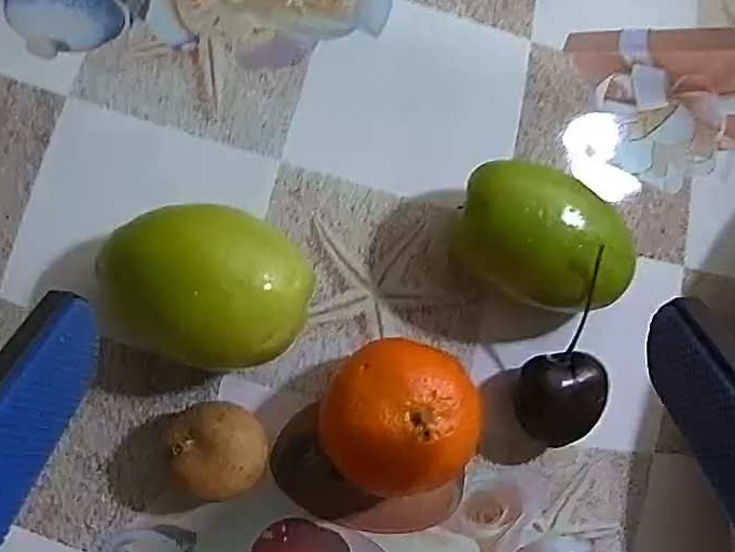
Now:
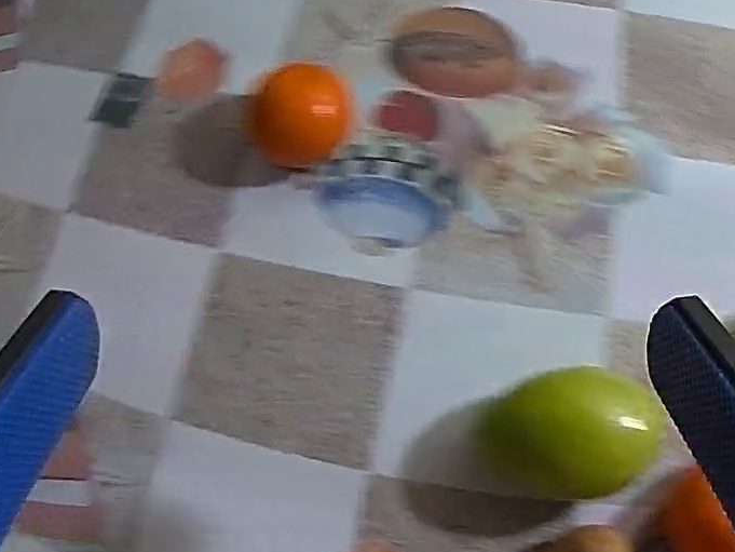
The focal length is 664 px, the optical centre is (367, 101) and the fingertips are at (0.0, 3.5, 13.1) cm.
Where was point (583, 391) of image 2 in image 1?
[207, 232]
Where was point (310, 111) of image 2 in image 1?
out of view
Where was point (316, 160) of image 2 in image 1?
out of view
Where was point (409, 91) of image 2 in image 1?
out of view
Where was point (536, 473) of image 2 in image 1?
[150, 321]
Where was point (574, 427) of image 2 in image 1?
[189, 271]
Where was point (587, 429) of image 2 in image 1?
[203, 276]
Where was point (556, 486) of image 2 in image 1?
[168, 341]
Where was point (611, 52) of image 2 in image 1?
out of view
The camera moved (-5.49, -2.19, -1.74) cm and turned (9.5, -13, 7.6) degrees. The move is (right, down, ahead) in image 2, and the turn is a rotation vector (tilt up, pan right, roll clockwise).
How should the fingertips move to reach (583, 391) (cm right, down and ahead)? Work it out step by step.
In image 1: (207, 232)
Lens distortion: too large to triangulate
Estimated depth ≈ 15.7 cm
Right of the camera ≈ 5.7 cm
Down from the camera ≈ 7.7 cm
Offset = (right, down, depth) − fingertips = (5.7, 7.7, 15.7) − (0.0, 3.5, 13.1) = (5.7, 4.2, 2.6) cm
Is that point where the fingertips would close? no
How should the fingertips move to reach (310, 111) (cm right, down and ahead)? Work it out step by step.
In image 1: out of view, so can't triangulate
Estimated depth ≈ 21.1 cm
Right of the camera = (x − centre x) × depth / focal length = (310 − 367) × 21.1 / 664 = -1.8 cm
Down from the camera = (y − centre y) × depth / focal length = (111 − 101) × 21.1 / 664 = 0.3 cm
Offset = (right, down, depth) − fingertips = (-1.8, 0.3, 21.1) − (0.0, 3.5, 13.1) = (-1.8, -3.2, 8.0) cm
Is that point where the fingertips would close? no
